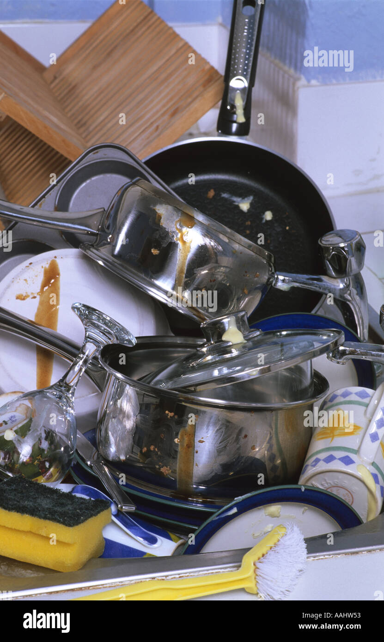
Can you tell how far the small stainless pot @ (203, 426) is from the camera?
A. 32 inches
B. 105 inches
C. 58 inches
A

Camera-to-pan lid @ (242, 354) range?
A. 33 inches
B. 11 inches
C. 19 inches
A

What depth would a depth sensor at the camera report for the yellow brush handle @ (197, 584)?
A. 41 inches
B. 27 inches
C. 62 inches
D. 18 inches
B

Estimate the distance from the camera to the dish brush.
A. 27 inches
B. 60 inches
C. 132 inches
A

Give me the direct distance from the blue rimmed plate @ (272, 515) to the pan lid @ (242, 354).
A. 4 inches
B. 6 inches
B

Let me know the depth of the metal pot rim @ (216, 404).
A. 31 inches
B. 21 inches
A

How far does the blue rimmed plate @ (272, 515) lie from the point of view of this shot?
A. 31 inches
B. 54 inches
A

